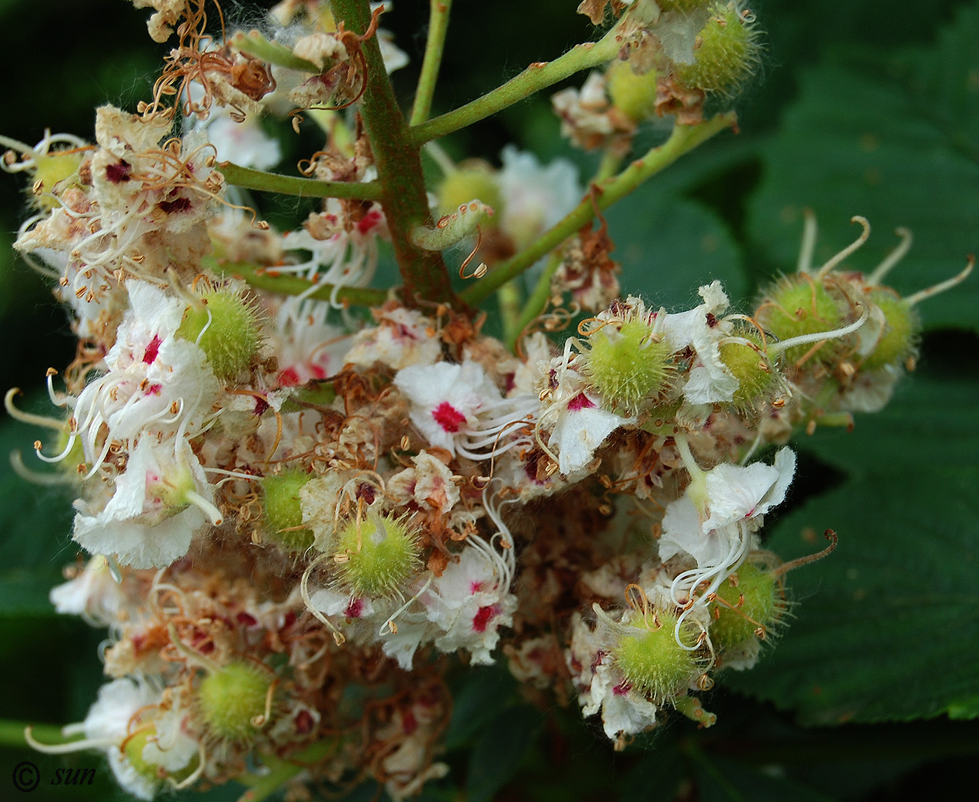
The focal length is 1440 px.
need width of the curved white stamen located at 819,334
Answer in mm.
About 1 millimetre.

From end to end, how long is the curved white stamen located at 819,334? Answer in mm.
About 11 millimetres.

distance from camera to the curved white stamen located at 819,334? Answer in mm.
About 143 millimetres.

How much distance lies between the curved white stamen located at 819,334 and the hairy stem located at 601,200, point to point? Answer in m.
About 0.031 metres.

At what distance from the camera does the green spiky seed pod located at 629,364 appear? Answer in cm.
About 13.4 centimetres.

